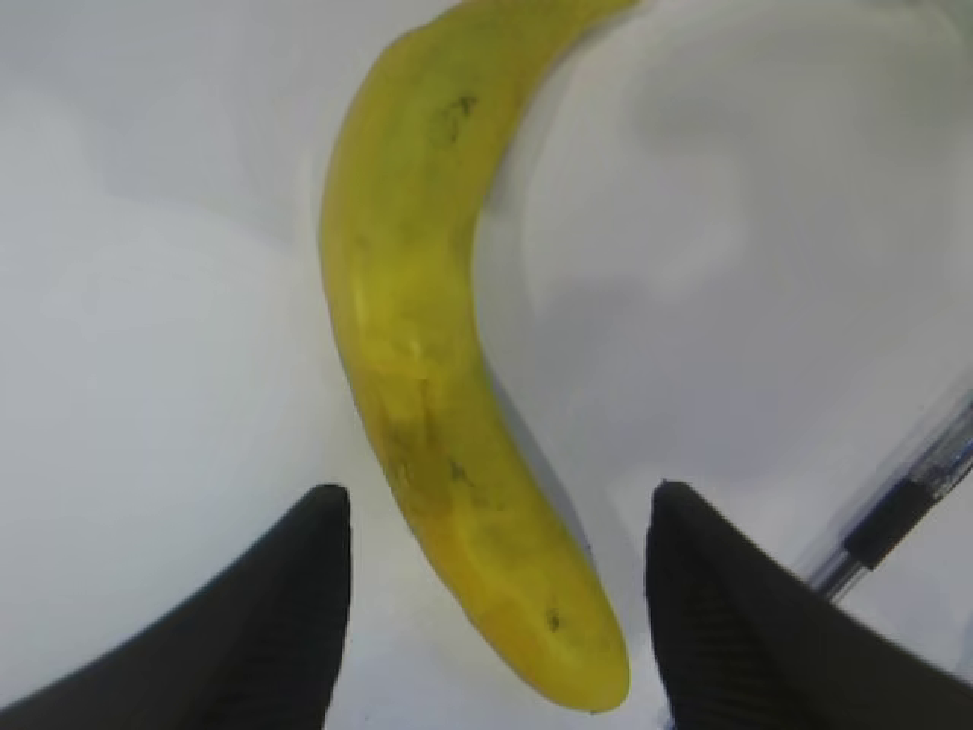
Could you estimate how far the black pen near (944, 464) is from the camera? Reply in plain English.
Estimated at 23.5 cm.
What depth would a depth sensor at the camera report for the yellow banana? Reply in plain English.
The camera is 15.8 cm from the yellow banana.
